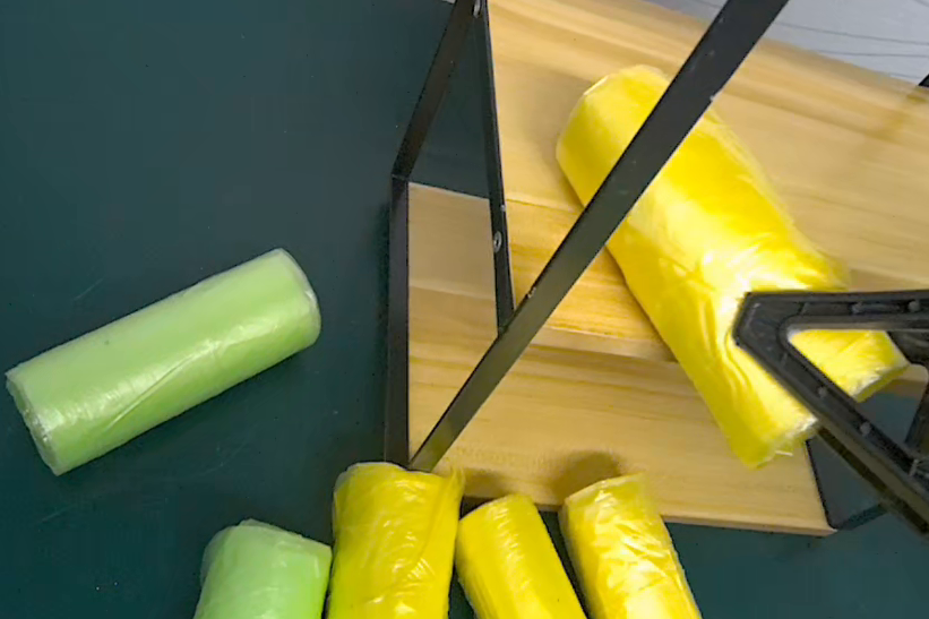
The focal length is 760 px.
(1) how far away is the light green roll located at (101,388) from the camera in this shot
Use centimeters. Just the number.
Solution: 33.2
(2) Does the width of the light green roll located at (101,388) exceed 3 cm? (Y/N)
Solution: Y
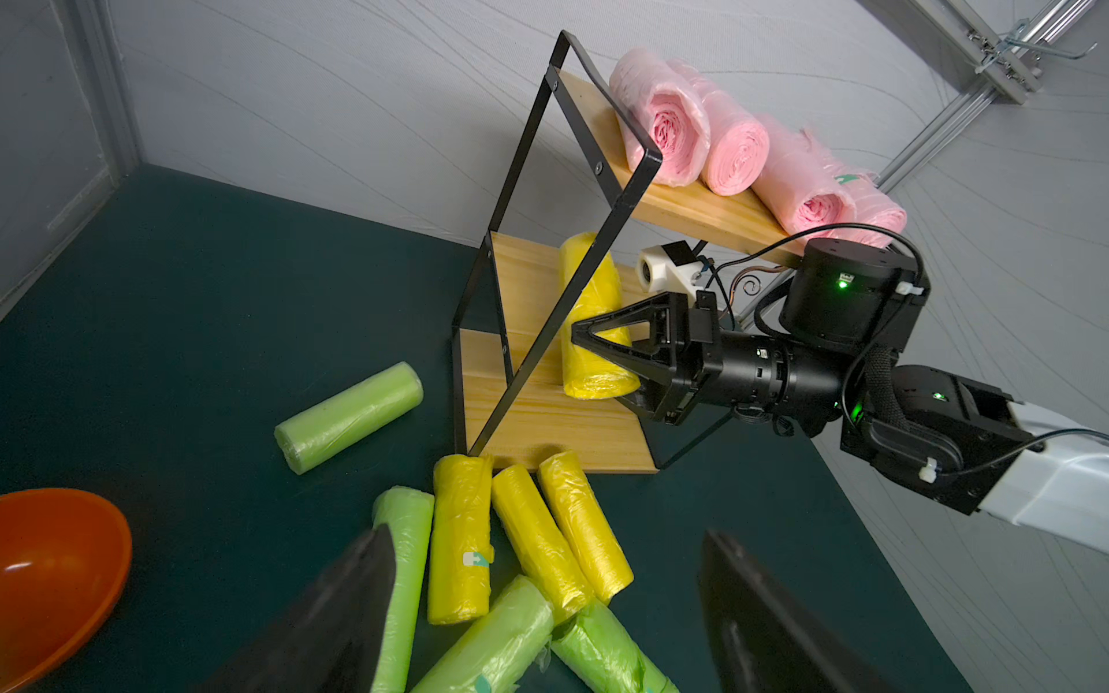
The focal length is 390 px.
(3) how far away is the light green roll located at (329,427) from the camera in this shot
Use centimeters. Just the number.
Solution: 37.1
